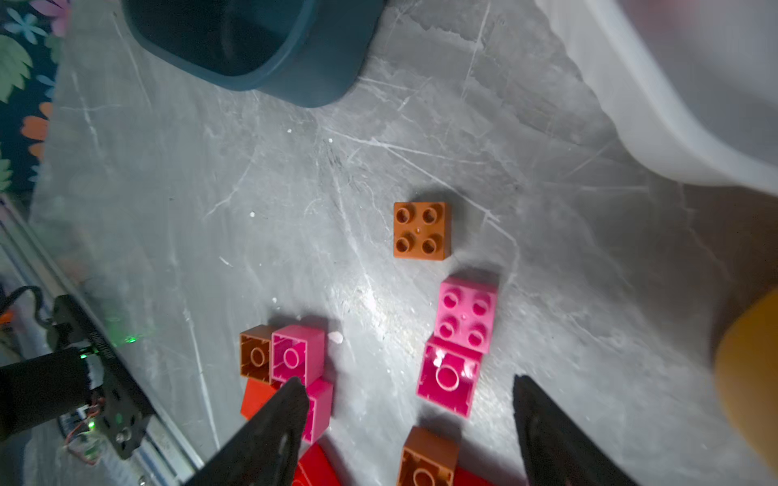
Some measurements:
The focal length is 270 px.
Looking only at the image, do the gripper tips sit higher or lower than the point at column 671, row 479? higher
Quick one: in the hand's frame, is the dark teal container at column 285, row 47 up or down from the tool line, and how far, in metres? 0.105 up
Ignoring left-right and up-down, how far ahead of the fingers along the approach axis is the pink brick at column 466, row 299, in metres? 0.060
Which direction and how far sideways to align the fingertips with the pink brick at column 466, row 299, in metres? 0.032 to the right
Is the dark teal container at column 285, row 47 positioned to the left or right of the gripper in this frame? left
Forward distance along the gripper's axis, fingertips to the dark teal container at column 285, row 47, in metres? 0.089
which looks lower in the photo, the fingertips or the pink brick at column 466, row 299 the fingertips
